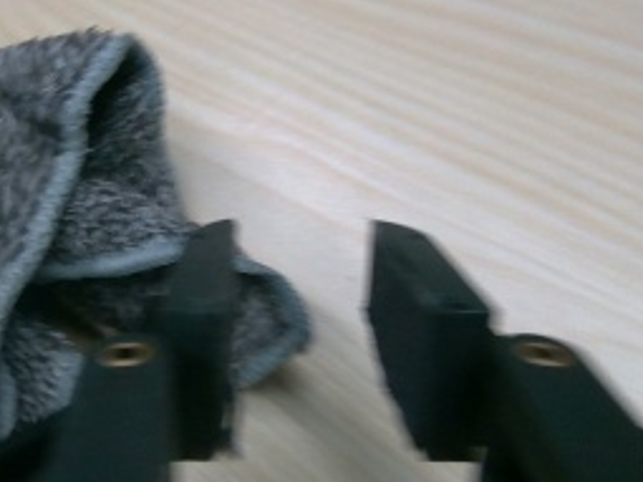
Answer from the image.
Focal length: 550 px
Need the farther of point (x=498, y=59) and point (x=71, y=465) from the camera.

point (x=498, y=59)

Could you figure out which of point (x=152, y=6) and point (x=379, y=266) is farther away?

point (x=152, y=6)

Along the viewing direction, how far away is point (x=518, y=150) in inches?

roughly 6.9in

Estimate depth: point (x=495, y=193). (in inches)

roughly 6.6in

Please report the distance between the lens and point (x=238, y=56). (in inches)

roughly 7.8in

